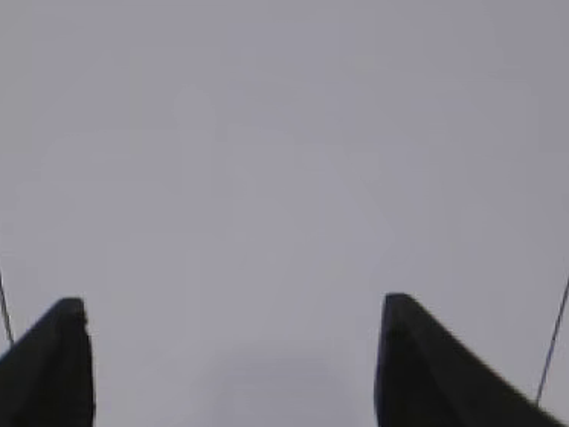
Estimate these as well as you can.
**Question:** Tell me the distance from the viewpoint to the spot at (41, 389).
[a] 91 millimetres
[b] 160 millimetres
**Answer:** [a] 91 millimetres

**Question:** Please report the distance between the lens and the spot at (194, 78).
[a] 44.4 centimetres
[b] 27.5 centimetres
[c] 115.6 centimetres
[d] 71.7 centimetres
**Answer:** [a] 44.4 centimetres

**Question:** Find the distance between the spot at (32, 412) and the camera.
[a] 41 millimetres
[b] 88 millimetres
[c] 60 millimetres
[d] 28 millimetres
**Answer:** [b] 88 millimetres

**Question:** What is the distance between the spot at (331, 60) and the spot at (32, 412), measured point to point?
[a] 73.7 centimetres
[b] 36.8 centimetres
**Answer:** [b] 36.8 centimetres

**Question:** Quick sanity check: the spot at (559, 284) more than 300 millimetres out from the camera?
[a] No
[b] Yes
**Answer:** [b] Yes

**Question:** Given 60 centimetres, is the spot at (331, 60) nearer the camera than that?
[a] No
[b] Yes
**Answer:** [b] Yes

